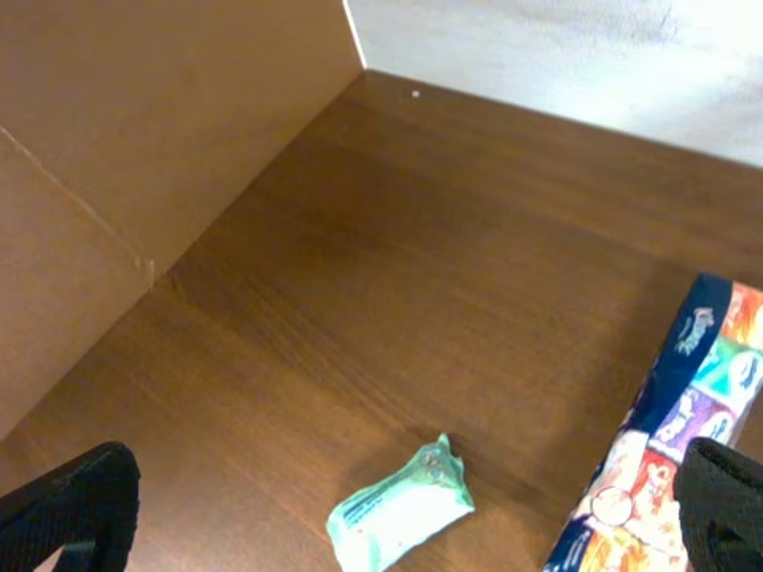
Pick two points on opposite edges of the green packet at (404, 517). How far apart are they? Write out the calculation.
True size ≈ 5.4 cm
Opposite edges: (380, 481), (420, 542)
Apparent size = sqrt((420 - 380)^2 + (542 - 481)^2) = 73 px
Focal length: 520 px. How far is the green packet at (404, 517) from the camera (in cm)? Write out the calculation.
Depth = focal length * true size / apparent size = 520 * 5.4 / 73 = 38.5 cm
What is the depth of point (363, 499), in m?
0.391
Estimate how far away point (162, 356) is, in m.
0.552
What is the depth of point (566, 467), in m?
0.411
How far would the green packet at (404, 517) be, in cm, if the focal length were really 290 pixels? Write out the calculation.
Depth = focal length * true size / apparent size = 290 * 5.4 / 73 = 21.5 cm
